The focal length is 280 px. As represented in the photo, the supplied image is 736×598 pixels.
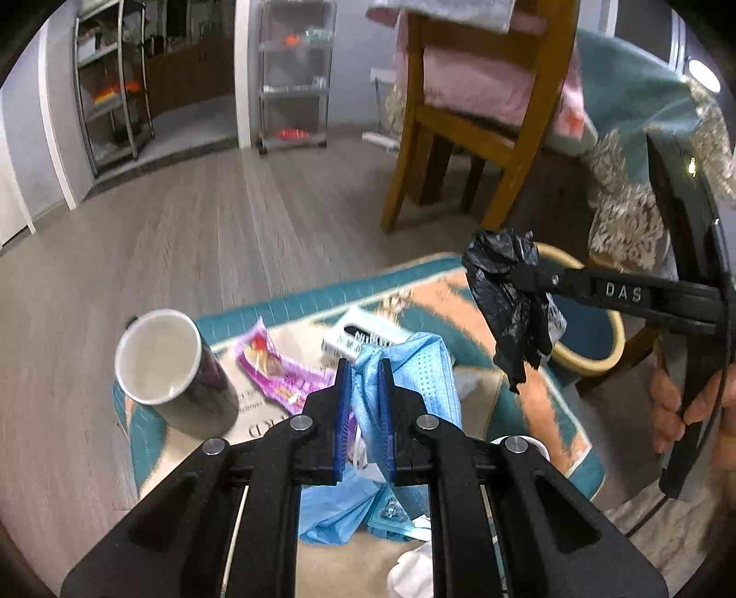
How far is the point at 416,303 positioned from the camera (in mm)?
368

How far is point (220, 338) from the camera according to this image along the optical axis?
29.6cm

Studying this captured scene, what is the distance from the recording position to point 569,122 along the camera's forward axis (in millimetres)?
297

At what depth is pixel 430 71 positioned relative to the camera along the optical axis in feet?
1.481

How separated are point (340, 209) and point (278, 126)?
0.777 m

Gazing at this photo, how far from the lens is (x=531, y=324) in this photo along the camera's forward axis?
181 millimetres

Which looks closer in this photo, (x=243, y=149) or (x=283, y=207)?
(x=283, y=207)

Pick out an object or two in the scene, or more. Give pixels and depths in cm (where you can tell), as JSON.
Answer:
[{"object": "pink wrapper", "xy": [272, 368], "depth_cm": 26.6}, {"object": "bin", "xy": [617, 341]}, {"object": "blue mask", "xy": [414, 368], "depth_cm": 12.5}, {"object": "cup", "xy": [157, 359], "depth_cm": 19.5}, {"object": "small box", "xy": [364, 336], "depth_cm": 29.6}]

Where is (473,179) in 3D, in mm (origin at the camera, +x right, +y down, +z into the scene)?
(389, -438, 901)

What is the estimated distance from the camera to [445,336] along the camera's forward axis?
0.340 metres

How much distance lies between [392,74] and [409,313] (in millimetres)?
1586

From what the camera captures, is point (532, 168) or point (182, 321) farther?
point (532, 168)

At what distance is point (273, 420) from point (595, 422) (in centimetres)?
73.8

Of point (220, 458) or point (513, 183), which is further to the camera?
point (513, 183)

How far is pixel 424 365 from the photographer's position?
126 mm

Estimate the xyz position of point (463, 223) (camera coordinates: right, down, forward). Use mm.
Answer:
(352, -275, 940)

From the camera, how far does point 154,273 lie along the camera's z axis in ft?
2.135

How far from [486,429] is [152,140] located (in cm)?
256.2
